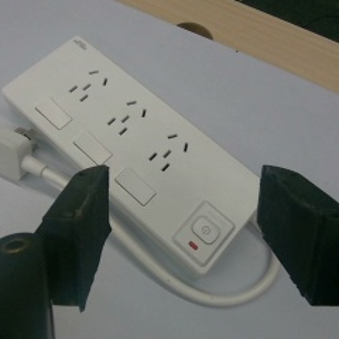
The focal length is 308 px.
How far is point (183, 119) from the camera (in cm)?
24.7
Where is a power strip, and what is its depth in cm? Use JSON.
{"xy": [140, 150], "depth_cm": 23.4}
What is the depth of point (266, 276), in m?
0.223
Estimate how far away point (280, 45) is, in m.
0.344
